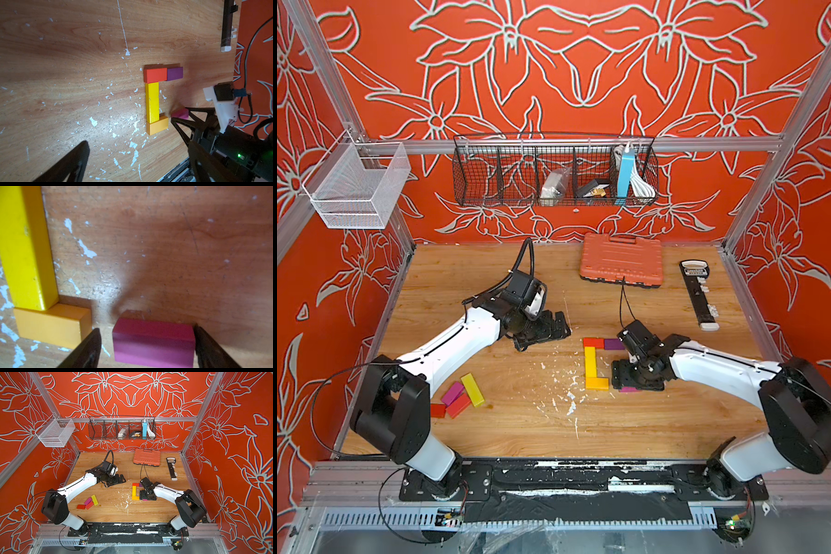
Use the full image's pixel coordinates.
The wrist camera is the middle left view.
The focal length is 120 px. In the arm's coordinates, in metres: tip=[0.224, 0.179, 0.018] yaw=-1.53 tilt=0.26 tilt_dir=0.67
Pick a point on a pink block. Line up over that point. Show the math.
Pink block: at (152, 343)
Spot straight below the gripper: (148, 334)
Gap right in the image ≈ 0.004 m
Gap up in the image ≈ 0.001 m
Image right, in the arm's axes = (cos(yaw), sin(yaw)) = (cos(-1.53), sin(-1.53)) = (0.041, -0.999)
Image up, in the arm's axes = (-sin(yaw), cos(yaw)) = (0.999, 0.041)
Move = gap right × image right + gap up × image up = 0.004 × (0.041, -0.999) + 0.001 × (0.999, 0.041) = (0.001, -0.004) m
Target = tip + move = (0.224, 0.179) + (0.001, -0.004) = (0.225, 0.175) m
Length of the move = √(0.001² + (-0.004)²) = 0.004 m
Lined up before moving (within 0.02 m)? 0.004 < 0.02, so yes
